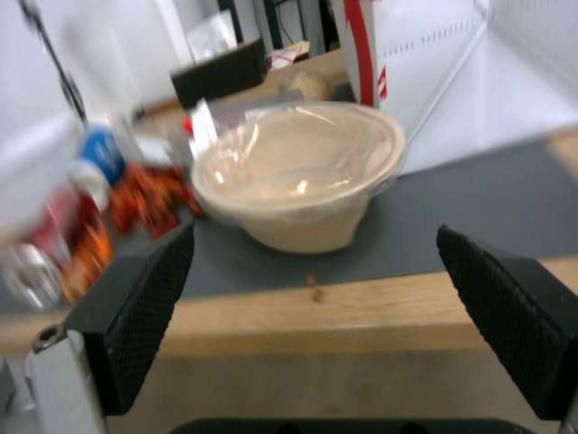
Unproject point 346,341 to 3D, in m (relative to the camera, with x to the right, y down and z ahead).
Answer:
(0.041, 0.067, 0.212)

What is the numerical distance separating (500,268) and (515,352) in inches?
0.72

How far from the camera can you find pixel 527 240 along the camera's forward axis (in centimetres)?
21.2

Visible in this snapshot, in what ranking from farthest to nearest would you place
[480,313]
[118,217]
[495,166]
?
[118,217]
[495,166]
[480,313]

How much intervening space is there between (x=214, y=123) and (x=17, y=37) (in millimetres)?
960

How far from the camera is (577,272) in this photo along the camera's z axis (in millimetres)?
187

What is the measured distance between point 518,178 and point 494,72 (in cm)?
7.5

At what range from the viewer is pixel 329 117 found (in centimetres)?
29.2

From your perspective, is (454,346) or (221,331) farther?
(221,331)

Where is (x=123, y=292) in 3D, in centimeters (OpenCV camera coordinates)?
(-4.6, 1.5, 8.0)

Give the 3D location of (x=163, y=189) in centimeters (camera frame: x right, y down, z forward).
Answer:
(-17.6, -3.1, 40.4)

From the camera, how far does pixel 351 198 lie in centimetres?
20.2

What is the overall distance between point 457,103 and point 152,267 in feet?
0.94

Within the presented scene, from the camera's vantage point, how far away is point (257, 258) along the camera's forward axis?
11.55 inches

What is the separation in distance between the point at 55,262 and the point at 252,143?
0.846ft

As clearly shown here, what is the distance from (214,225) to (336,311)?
0.633 ft

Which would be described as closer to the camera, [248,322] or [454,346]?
[454,346]

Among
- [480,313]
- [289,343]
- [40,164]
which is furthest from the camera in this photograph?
[40,164]

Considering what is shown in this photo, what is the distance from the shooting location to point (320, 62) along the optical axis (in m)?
0.73

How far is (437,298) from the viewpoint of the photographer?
20.4 cm

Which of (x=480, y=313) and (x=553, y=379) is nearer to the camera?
(x=553, y=379)

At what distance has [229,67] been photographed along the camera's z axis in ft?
2.38

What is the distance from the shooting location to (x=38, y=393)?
0.197 ft
